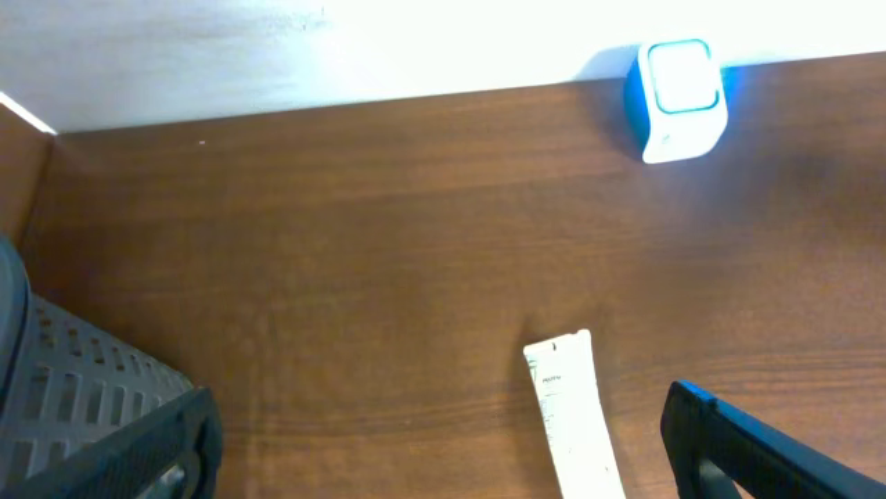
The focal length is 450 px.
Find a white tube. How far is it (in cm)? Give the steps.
Location: (558, 358)
Edge pixels: (546, 426), (600, 414)
Apparent size = √((600 - 546)² + (426 - 414)²) = 55 px
Physical size ≈ 5.2 cm
Distance from the camera = focal length × physical size / apparent size = 450 × 5.2 / 55 = 42.5 cm
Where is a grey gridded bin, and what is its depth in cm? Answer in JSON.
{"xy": [85, 383], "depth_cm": 28.1}
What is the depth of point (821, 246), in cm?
50.2
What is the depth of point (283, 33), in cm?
51.7
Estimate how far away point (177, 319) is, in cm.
50.3
